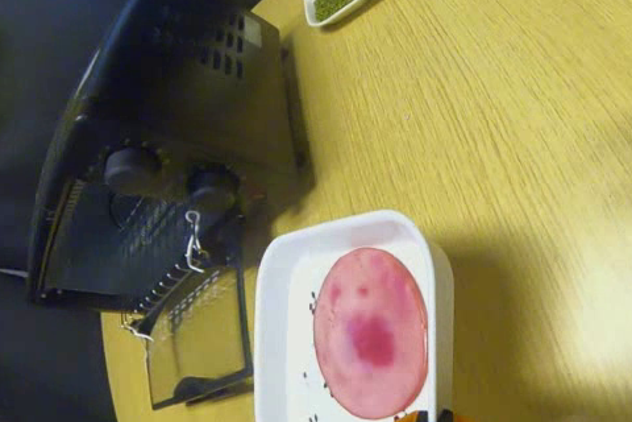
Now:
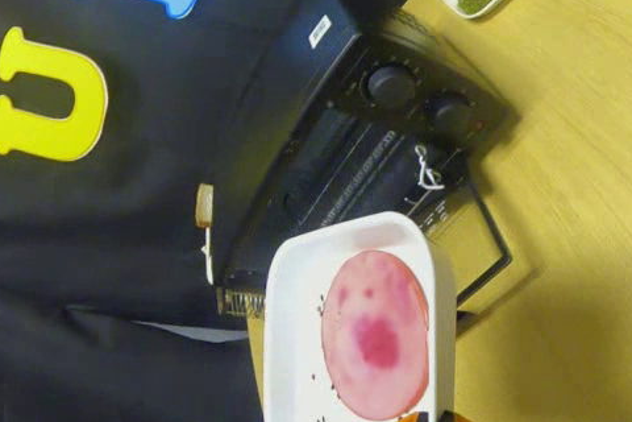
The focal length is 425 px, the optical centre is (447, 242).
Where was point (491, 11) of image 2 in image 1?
[339, 21]
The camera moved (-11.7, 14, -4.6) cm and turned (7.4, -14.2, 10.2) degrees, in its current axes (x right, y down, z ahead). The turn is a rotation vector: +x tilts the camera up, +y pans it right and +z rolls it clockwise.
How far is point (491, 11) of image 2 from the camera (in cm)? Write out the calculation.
Match in image 1: (339, 21)
Lens distortion: too large to triangulate
Estimated depth ≈ 48.5 cm
